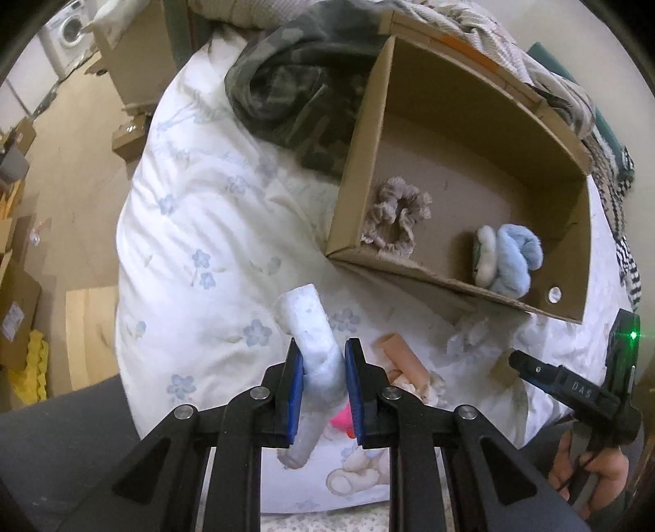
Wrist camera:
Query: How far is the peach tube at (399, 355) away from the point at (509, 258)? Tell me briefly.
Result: It's about 0.143 meters.
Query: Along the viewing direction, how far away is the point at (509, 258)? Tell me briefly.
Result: It's 0.194 meters away.
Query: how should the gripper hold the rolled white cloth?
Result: Pinch it gently around the middle and lift slowly so it doesn't unroll.
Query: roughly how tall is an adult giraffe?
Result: About 5 metres
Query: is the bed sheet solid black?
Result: No, it isn't.
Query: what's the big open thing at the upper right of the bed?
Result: It's an open cardboard box.
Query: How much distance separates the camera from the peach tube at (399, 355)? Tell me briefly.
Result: Roughly 0.194 meters from the viewpoint.
